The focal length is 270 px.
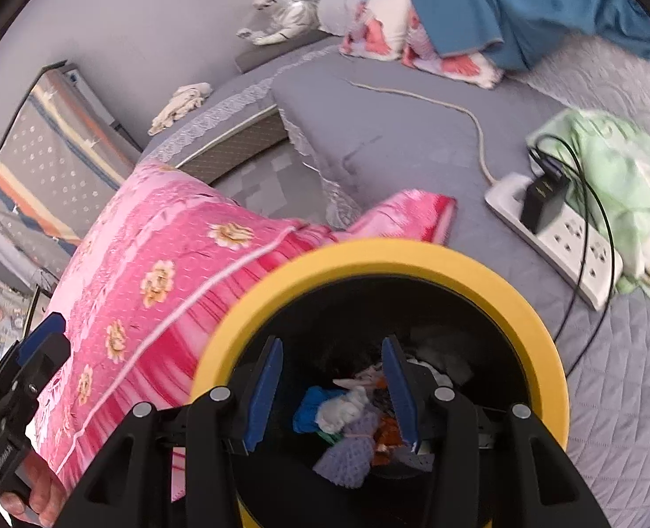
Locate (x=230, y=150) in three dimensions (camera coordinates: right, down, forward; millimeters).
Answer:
(-530, -634, 1352)

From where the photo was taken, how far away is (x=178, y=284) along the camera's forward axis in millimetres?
222

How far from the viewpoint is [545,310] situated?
20.4 centimetres

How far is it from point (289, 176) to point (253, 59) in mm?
1133

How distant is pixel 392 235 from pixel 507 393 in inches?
8.00

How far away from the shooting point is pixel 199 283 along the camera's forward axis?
0.221 meters

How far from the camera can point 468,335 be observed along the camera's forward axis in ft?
0.599

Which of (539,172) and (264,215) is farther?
(264,215)

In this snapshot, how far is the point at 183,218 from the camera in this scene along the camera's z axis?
0.937 ft

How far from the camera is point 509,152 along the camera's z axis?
0.332 meters

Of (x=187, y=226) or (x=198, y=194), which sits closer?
(x=187, y=226)

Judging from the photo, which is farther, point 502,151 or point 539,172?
point 502,151

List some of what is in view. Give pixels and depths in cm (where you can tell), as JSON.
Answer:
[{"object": "white power strip", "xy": [563, 237], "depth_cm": 21.1}, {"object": "green cloth", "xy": [620, 185]}]

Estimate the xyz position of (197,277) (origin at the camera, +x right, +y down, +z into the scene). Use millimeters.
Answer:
(-115, 12, 225)

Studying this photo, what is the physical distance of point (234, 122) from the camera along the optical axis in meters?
1.220

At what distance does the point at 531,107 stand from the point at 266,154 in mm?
1379

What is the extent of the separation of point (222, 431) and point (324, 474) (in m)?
0.261

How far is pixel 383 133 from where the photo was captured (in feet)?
1.533
